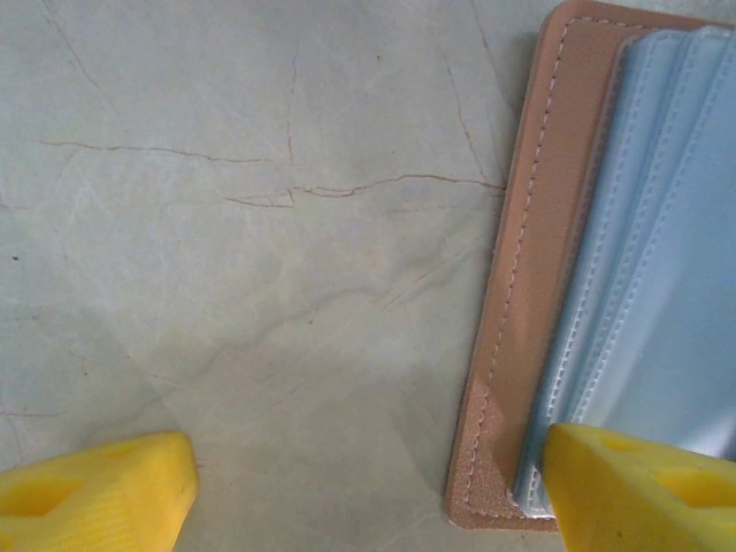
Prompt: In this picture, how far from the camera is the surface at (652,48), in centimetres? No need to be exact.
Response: 7 cm

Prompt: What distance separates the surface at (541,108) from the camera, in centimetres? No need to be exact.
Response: 8 cm

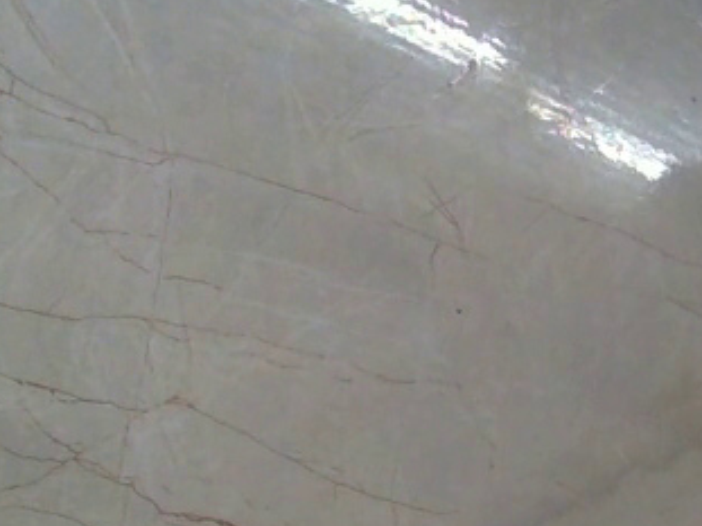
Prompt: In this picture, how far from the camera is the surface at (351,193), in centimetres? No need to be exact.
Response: 13 cm

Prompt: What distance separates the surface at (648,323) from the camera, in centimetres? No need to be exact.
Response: 15 cm

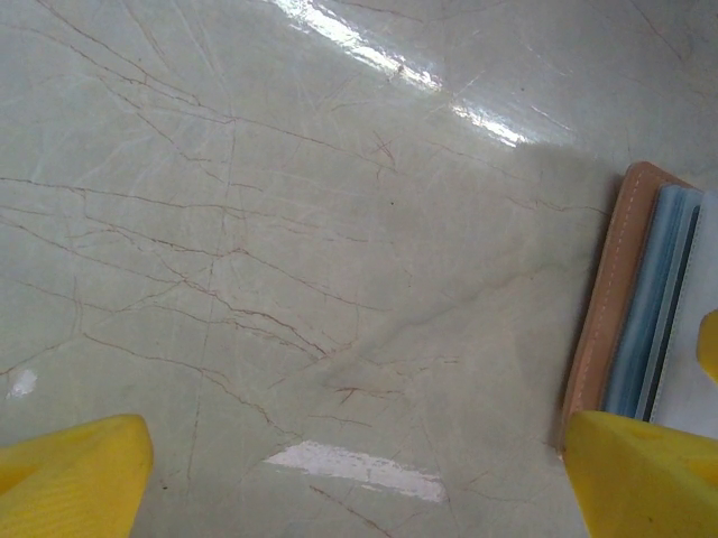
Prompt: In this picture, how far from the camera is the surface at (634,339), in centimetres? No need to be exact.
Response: 15 cm

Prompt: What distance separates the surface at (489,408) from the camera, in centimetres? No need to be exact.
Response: 14 cm

